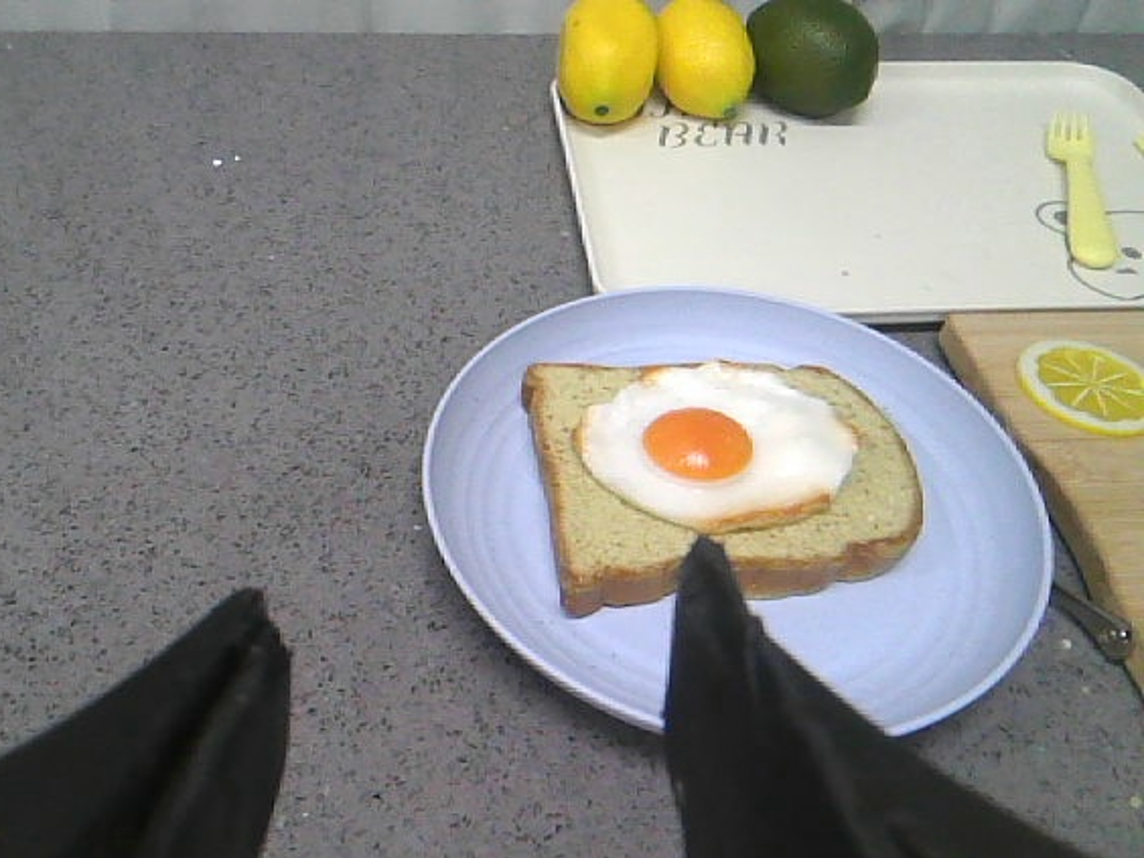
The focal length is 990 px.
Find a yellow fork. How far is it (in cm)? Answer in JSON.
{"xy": [1069, 143], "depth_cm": 59.4}
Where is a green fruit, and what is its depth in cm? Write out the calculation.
Position in the image: (816, 45)
Endpoints: (757, 58), (877, 58)
Span in pixels = 877 - 757 = 120 px
Real span: about 6.9 cm
Depth = focal length * real span / span in pixels = 990 * 6.9 / 120 = 56.9 cm
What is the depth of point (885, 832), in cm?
7.3
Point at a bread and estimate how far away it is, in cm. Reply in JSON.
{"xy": [619, 556], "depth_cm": 34.6}
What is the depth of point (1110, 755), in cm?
32.4
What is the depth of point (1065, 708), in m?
0.336
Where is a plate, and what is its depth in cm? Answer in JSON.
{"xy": [911, 644], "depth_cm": 34.6}
